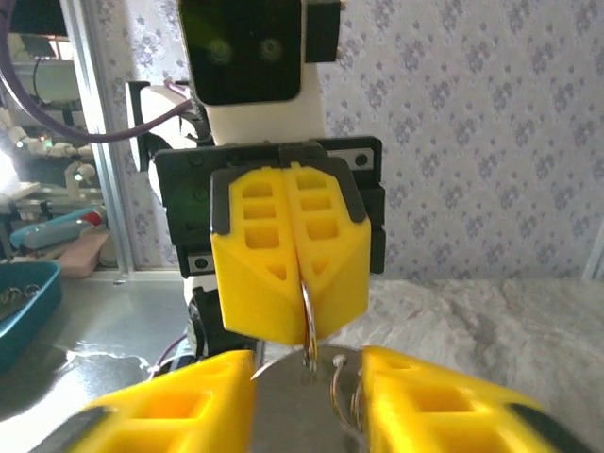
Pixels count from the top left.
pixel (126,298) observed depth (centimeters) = 67.3
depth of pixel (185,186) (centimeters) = 15.6
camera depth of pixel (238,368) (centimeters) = 7.9
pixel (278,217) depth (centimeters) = 11.9
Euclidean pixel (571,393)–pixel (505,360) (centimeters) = 8.4
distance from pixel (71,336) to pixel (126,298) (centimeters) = 11.4
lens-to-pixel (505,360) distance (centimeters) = 54.5
